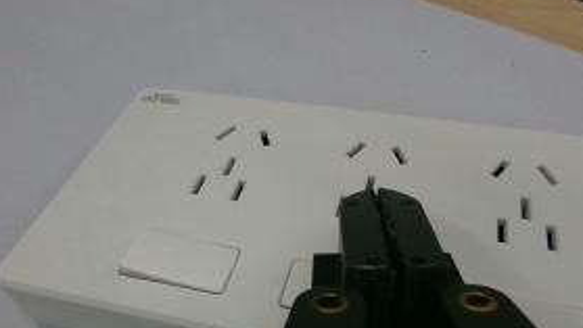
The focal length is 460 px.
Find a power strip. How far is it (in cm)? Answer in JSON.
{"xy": [210, 209], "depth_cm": 12.9}
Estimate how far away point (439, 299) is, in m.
0.071
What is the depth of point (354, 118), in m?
0.153
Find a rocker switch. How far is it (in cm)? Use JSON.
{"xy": [180, 262], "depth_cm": 11.7}
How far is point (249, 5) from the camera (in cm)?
26.0
